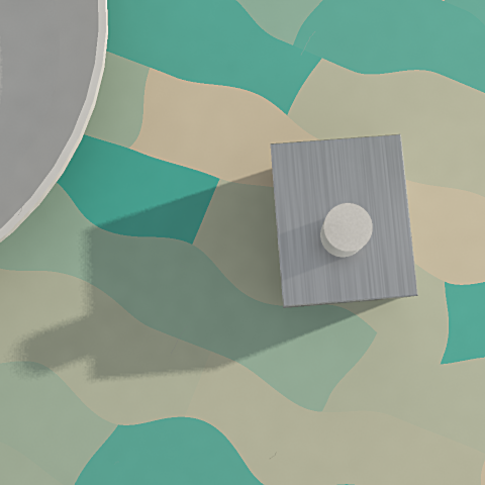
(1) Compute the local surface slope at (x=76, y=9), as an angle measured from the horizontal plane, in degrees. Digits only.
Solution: 30
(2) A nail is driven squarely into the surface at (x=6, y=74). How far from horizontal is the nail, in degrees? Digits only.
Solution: 90
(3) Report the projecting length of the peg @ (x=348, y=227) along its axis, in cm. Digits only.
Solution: 2.2
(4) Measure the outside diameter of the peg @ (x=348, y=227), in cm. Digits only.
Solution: 1.8
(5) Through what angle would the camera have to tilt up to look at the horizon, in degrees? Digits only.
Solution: 82
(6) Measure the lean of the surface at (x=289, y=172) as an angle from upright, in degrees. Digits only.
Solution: 90
